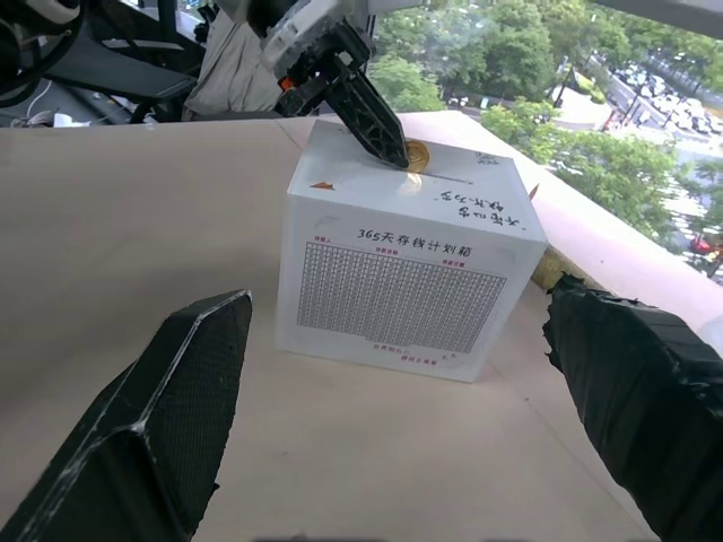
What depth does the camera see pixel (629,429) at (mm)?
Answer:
73 mm.
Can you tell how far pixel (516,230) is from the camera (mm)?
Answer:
287 mm.
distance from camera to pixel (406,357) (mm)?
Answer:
351 mm.
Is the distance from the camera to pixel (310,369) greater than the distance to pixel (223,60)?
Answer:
No.
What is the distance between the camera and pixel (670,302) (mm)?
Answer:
473 mm.
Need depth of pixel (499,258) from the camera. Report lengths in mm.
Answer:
293 mm.
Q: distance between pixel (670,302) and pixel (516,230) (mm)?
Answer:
306 mm.
